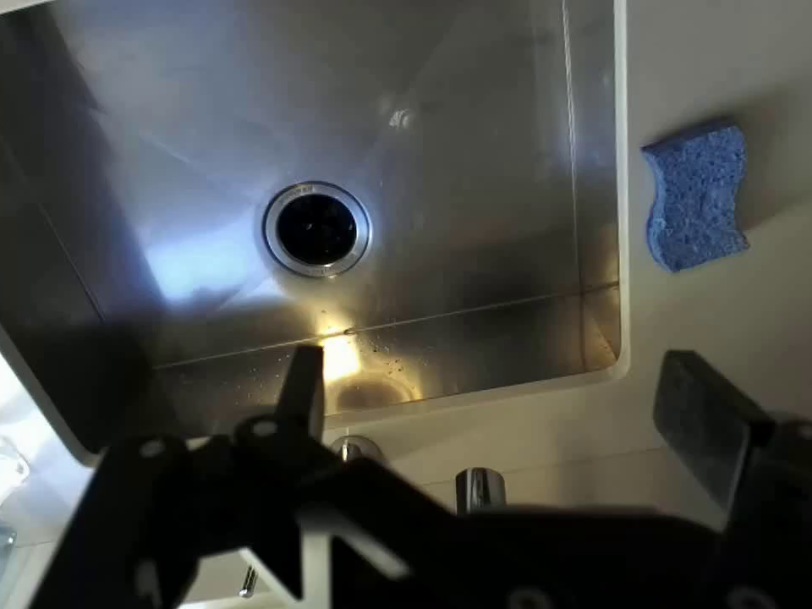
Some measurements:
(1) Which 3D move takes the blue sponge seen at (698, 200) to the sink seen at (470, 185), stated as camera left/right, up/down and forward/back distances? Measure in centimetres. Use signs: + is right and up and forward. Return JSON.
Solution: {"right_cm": -14.3, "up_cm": 4.9, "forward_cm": 19.4}
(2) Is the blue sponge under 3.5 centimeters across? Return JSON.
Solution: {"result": false}
